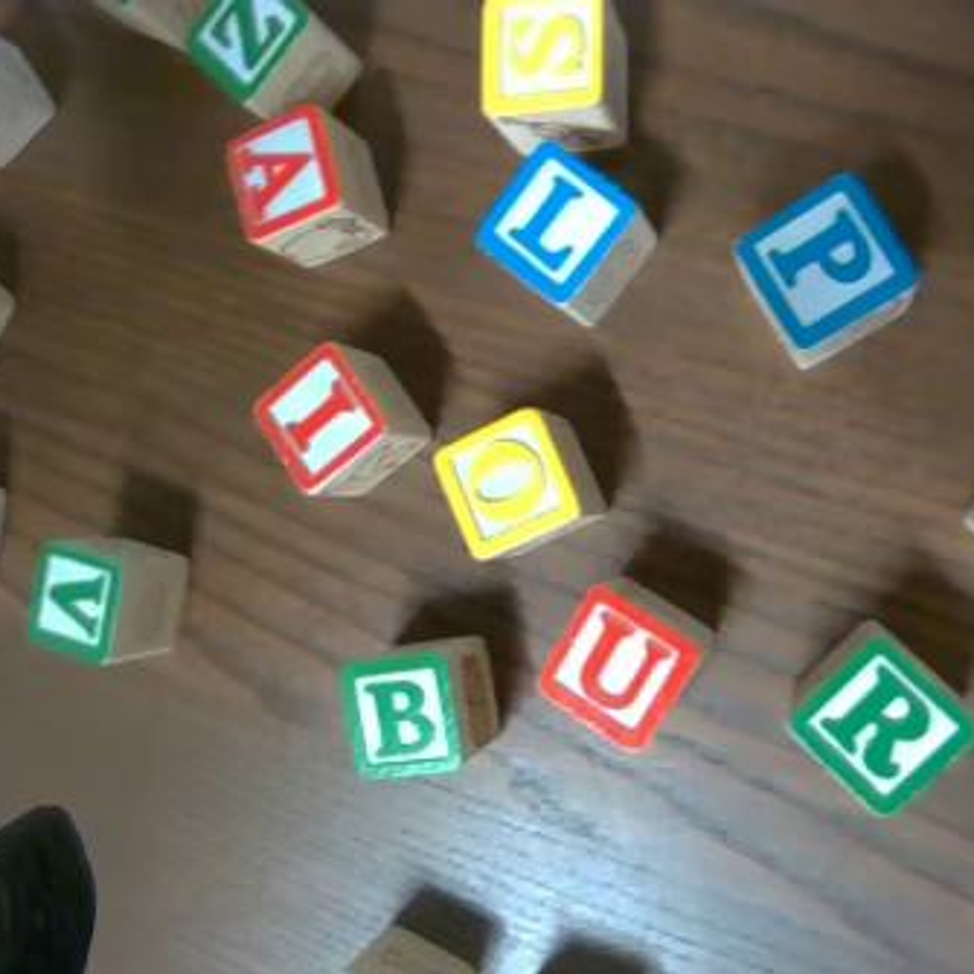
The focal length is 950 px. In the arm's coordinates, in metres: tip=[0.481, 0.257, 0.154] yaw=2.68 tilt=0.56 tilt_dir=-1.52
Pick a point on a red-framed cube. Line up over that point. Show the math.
Red-framed cube: pixel (635, 644)
Spot straight below the gripper: (710, 683)
Gap right in the picture: about -0.014 m
Gap up in the picture: about 0.012 m
Picture right, in the arm's axes = (cos(yaw), sin(yaw)) = (cos(2.68), sin(2.68)) = (-0.895, 0.445)
Picture up, in the arm's axes = (-sin(yaw), cos(yaw)) = (-0.445, -0.895)
Move = gap right * picture right + gap up * picture up = -0.014 * (-0.895, 0.445) + 0.012 * (-0.445, -0.895) = (0.007, -0.017) m
Goal = tip + move = (0.481, 0.257) + (0.007, -0.017) = (0.488, 0.240) m
Length of the move = sqrt(0.007^2 + (-0.017)^2) = 0.018 m
Already lined up (within 0.02 m)? 0.018 < 0.02, so yes
